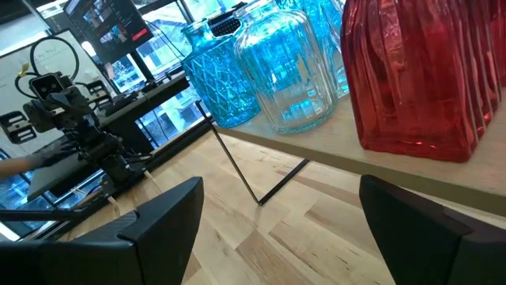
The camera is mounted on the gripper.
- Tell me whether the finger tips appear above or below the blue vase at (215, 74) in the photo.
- Below.
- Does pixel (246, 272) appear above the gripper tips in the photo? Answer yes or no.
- No.
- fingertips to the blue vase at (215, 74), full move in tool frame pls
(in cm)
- 5.4 cm to the left, 2.8 cm up, 17.0 cm forward.
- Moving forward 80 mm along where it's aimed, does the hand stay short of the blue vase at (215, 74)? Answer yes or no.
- Yes.
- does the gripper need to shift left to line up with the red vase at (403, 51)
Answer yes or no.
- No.
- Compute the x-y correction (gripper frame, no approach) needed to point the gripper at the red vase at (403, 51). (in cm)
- 5.0 cm to the right, 5.4 cm up.
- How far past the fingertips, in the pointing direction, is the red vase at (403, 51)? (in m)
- 0.017 m.
